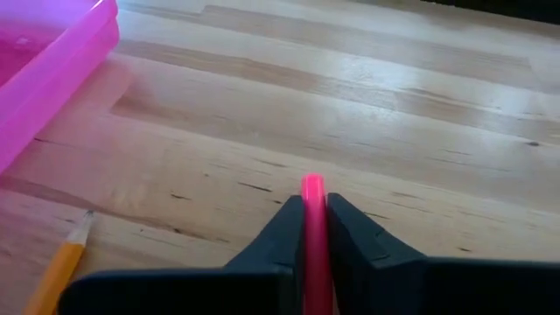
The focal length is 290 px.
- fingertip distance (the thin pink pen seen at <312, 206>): 0.5 in.
